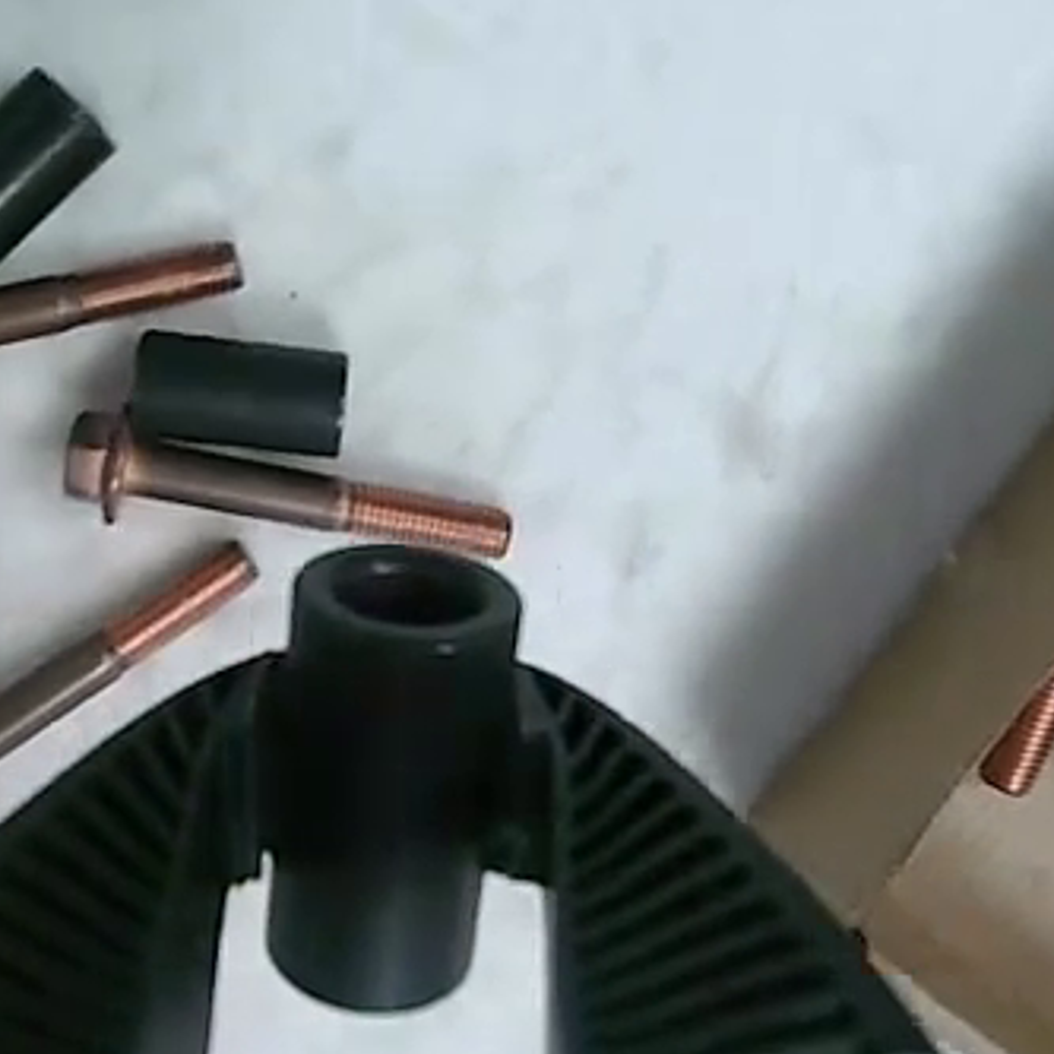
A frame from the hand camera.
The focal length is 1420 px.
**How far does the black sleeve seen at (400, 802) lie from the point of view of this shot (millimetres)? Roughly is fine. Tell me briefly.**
121 millimeters or so.

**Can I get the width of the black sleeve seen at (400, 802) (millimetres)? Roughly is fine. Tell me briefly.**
26 millimeters wide.

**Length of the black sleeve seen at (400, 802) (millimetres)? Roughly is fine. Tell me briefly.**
Probably 42 millimeters.

